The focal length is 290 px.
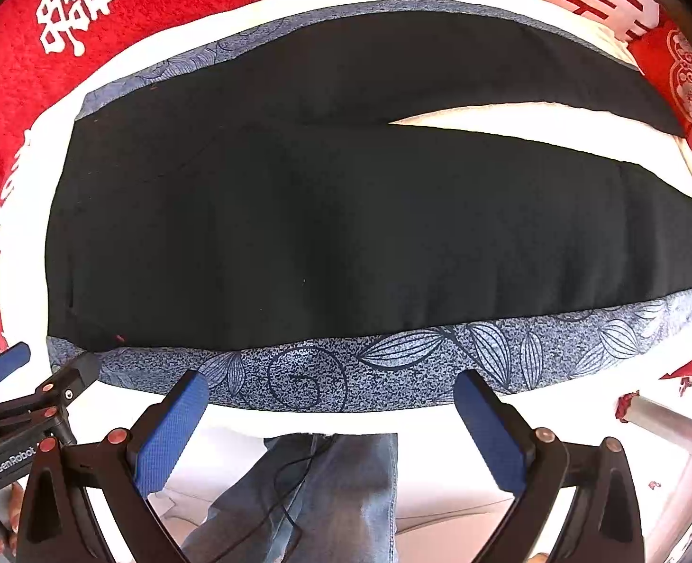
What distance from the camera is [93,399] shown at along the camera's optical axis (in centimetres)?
19.4

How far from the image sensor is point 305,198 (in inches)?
7.04

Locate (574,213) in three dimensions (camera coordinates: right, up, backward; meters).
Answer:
(0.179, 0.054, -0.170)

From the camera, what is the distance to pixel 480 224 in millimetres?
174

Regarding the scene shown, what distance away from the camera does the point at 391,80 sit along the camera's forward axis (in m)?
0.18

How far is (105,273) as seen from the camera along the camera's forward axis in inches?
6.74

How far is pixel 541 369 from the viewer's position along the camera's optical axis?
16.0 centimetres

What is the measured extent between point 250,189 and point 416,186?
0.353ft

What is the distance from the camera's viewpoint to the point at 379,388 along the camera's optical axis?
0.571ft

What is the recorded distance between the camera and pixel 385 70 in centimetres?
17.6

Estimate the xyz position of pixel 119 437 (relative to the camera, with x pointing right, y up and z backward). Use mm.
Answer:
(-70, -48, -60)

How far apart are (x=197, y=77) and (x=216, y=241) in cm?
17.3

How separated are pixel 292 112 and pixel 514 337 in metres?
0.22

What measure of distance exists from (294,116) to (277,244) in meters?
0.10

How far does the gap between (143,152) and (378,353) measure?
243mm

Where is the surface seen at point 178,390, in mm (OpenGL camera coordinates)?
(-63, -41, -91)

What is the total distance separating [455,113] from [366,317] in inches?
6.44

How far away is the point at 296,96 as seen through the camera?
182 millimetres
